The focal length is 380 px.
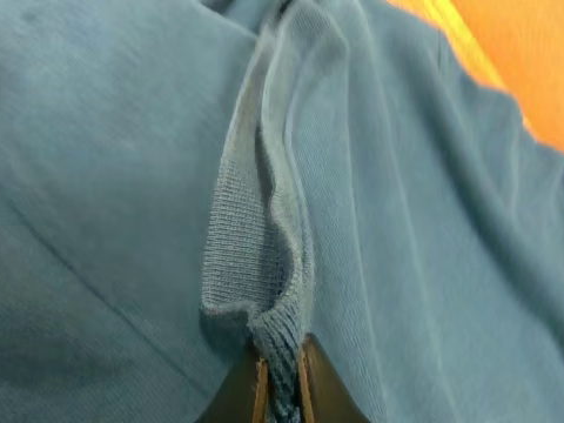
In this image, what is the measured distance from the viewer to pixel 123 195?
0.112 m

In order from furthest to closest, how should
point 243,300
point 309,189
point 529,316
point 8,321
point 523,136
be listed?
point 523,136
point 529,316
point 309,189
point 243,300
point 8,321

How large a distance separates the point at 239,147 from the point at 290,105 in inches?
1.43

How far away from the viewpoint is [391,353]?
0.146 m

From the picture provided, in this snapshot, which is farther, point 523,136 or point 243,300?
point 523,136

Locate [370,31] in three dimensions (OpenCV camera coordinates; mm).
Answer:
(50, -102, 213)

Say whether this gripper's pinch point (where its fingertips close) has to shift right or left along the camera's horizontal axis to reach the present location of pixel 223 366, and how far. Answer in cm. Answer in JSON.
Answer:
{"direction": "left", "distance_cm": 1.9}

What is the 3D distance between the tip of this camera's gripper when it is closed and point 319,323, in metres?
0.037

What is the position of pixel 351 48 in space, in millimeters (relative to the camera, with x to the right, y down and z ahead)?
(36, -83, 193)

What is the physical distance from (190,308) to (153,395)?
0.024 metres

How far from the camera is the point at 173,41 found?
13.2cm

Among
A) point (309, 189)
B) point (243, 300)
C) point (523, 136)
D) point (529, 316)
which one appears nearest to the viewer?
point (243, 300)

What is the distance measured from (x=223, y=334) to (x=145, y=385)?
25 millimetres

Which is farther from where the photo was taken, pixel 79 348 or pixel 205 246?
pixel 205 246

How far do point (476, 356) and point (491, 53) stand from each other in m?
0.239

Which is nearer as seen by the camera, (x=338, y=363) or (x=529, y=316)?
(x=338, y=363)

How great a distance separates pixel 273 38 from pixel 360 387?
0.139 m

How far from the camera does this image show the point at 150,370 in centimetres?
10.3

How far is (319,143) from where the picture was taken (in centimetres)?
15.7

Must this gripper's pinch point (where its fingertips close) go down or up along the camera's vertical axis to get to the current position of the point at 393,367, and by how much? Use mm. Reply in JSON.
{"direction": "down", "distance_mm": 25}

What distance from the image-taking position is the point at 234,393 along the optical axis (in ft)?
0.208

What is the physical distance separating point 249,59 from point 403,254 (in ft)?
0.342

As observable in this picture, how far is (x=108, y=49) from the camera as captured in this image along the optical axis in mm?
120

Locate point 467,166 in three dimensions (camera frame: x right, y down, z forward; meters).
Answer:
(0.100, -0.024, 0.204)

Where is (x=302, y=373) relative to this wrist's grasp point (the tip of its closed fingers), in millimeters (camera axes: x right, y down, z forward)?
(3, 0, -14)

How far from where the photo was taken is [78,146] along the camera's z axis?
4.28 inches

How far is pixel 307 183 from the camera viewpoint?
0.481 ft
